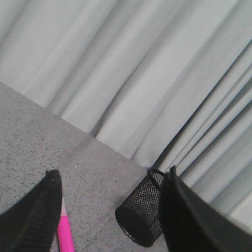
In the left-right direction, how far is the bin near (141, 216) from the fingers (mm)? That's 49 mm right.
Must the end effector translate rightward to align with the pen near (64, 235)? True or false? False.
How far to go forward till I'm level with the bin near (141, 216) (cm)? 23.9 cm in the pointing direction.
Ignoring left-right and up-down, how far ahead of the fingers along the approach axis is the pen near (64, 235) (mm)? Something like 144 mm.
